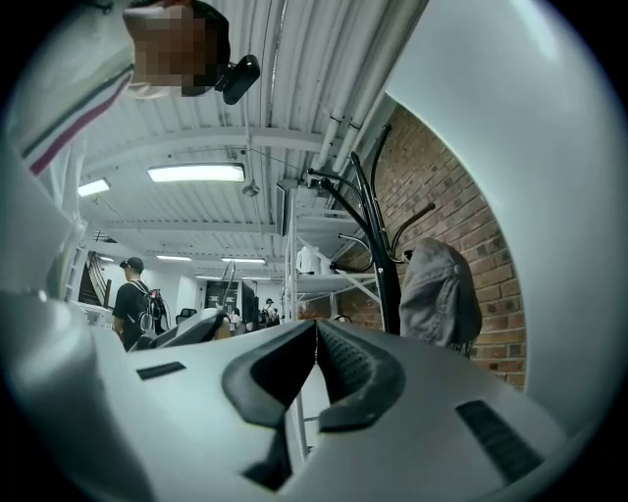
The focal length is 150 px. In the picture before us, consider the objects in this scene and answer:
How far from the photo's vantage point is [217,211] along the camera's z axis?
2.487m

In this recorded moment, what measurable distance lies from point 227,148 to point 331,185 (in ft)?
6.146

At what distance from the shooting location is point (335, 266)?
1.240ft

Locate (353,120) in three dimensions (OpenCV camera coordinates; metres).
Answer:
(0.294, -1.007, 0.921)

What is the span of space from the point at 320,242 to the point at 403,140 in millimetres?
1125

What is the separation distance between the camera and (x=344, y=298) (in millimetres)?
1686

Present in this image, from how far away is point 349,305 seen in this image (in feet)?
5.102

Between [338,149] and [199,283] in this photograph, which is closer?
[338,149]

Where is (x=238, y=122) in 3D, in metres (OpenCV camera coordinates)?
(-0.799, -1.321, 1.154)

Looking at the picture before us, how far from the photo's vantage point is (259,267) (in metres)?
4.035

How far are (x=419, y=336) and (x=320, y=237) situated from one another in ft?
4.050

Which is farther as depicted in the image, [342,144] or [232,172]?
[232,172]

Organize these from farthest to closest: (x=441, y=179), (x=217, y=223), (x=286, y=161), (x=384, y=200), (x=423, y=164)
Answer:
(x=217, y=223) → (x=286, y=161) → (x=384, y=200) → (x=423, y=164) → (x=441, y=179)

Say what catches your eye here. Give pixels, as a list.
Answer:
- person (132, 300)

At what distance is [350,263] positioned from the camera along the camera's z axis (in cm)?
159.2

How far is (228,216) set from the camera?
105.39 inches

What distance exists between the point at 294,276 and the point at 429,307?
0.709m

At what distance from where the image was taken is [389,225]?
1014mm
